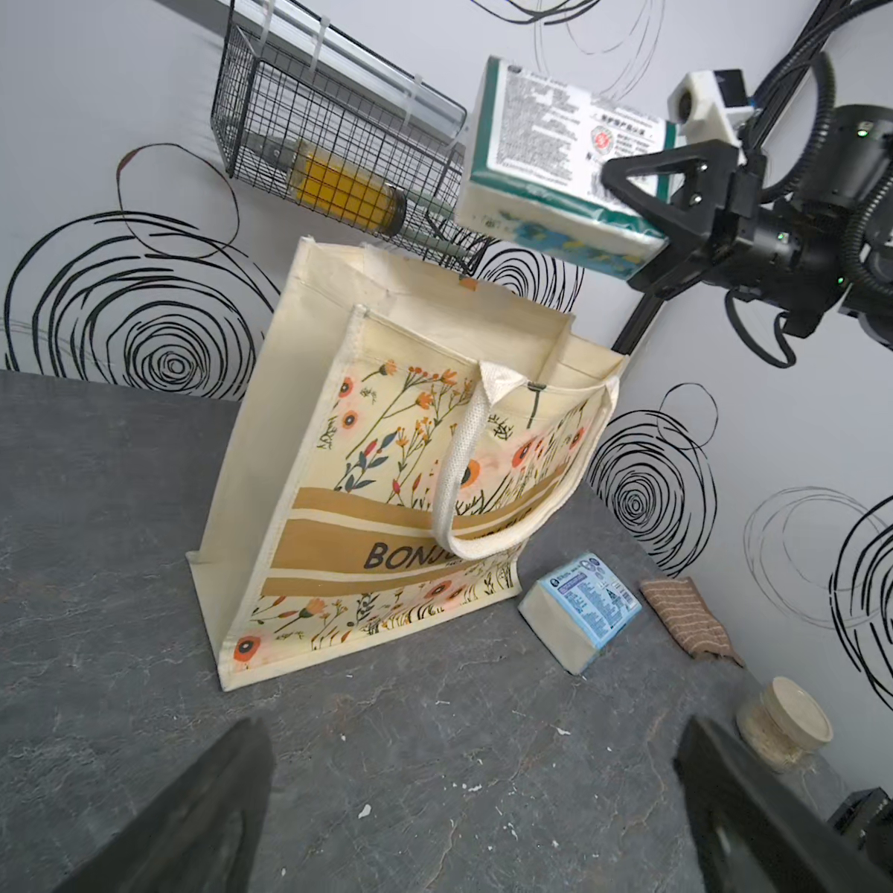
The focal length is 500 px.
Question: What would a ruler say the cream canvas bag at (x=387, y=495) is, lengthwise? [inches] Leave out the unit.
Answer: 14.7

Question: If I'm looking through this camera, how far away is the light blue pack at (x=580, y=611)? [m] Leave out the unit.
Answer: 0.576

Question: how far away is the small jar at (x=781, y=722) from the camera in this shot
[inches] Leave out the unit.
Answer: 23.2

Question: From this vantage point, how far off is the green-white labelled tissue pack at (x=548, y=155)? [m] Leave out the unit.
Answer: 0.322

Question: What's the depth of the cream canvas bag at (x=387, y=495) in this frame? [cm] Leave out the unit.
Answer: 36.0

